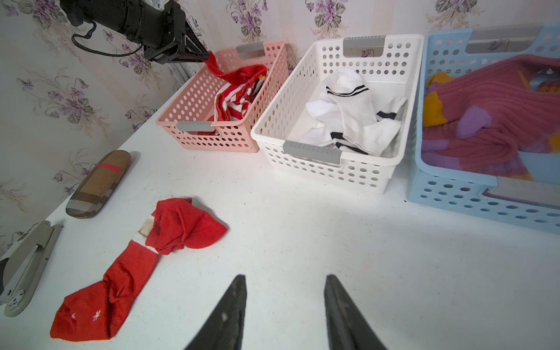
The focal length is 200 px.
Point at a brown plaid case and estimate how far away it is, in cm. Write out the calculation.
Location: (98, 183)
Edge pixels: (87, 175), (111, 193)
Size in the image = √((111 − 87)² + (193 − 175)²) = 30 px
Real size ≈ 6.1 cm
Distance from the camera = focal length × real size ÷ size in the image = 200 × 6.1 ÷ 30 = 40.7 cm
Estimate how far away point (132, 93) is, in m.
0.609
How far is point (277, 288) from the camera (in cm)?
24.9
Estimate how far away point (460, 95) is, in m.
0.309
